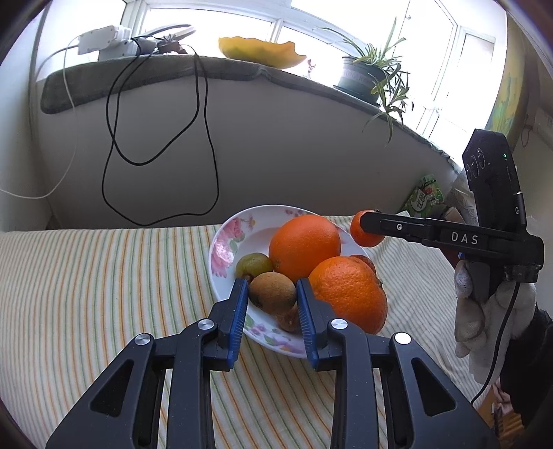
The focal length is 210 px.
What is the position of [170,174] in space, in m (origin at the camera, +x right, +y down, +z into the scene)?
(-0.202, -0.110, 0.376)

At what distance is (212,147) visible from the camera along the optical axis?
1.233 ft

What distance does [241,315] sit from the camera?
0.094 meters

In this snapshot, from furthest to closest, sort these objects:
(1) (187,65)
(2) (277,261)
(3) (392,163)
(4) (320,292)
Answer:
(3) (392,163)
(1) (187,65)
(2) (277,261)
(4) (320,292)

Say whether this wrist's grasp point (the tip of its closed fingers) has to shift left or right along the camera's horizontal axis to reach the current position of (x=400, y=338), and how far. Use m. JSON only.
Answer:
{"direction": "right", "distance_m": 0.051}

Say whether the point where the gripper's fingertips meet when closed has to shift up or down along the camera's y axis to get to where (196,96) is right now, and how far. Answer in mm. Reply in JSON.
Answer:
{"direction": "up", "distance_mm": 244}

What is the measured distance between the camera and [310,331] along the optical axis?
7.8 cm

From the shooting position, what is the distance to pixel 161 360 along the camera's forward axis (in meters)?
0.062

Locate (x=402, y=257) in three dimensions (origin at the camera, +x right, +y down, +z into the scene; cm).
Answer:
(21.8, 4.7, 30.8)

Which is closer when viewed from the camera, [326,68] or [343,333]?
[343,333]

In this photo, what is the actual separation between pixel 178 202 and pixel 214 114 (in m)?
0.203

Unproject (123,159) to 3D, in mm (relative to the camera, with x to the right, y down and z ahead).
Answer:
(-277, -132, 309)

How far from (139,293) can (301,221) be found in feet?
0.538

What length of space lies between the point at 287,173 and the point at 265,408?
1.489ft

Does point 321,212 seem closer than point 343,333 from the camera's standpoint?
No

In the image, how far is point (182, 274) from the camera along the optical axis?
0.624 feet

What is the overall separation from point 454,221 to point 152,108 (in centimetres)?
97.4

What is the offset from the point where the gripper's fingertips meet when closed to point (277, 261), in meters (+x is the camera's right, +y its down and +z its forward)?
(0.005, -0.007, 0.054)

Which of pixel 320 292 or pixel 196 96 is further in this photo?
pixel 196 96

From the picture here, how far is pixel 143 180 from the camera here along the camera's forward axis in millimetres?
359

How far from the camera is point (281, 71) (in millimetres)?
311

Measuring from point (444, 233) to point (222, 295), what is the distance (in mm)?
167

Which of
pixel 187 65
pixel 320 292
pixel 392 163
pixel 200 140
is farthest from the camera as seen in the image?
pixel 392 163

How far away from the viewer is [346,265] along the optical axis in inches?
5.52

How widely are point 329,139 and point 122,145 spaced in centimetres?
43.8

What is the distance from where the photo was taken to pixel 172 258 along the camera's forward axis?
0.652ft

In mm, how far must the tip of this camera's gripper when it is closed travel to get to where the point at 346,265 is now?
54
